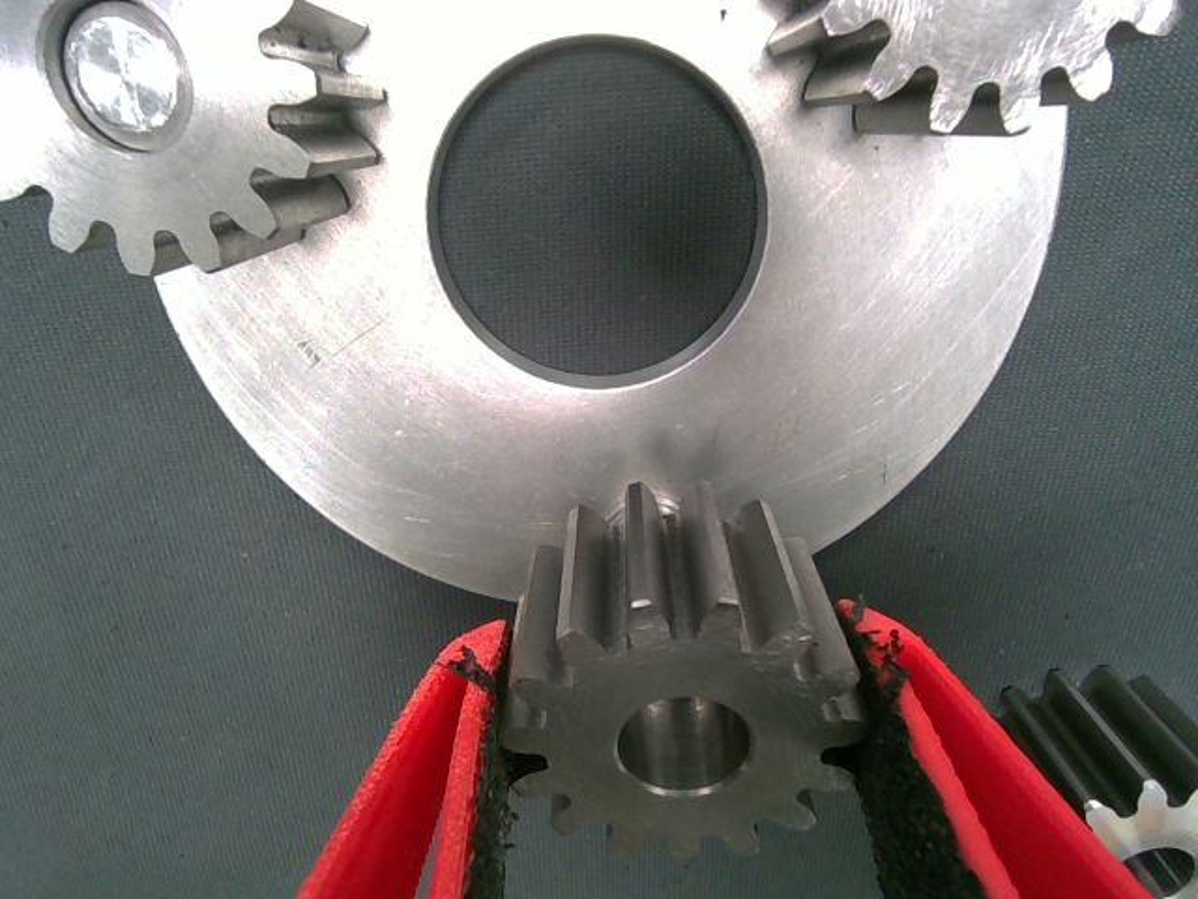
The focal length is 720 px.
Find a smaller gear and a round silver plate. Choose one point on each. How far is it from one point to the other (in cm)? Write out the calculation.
Smaller gear: at (684, 692), depth ≈ 7.6 cm
Round silver plate: at (452, 450), depth ≈ 12.1 cm
Offset in the image plane ≈ 4.2 cm
Depth offset = 12.1 - 7.6 = 4.5 cm
Distance = √(offset in the image plane² + depth offset²) = √(4.2² + 4.5²) = 6.2 cm
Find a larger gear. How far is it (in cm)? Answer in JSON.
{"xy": [184, 132], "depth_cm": 7.7}
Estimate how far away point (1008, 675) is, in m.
0.152
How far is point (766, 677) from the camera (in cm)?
7.5
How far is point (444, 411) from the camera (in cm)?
11.8
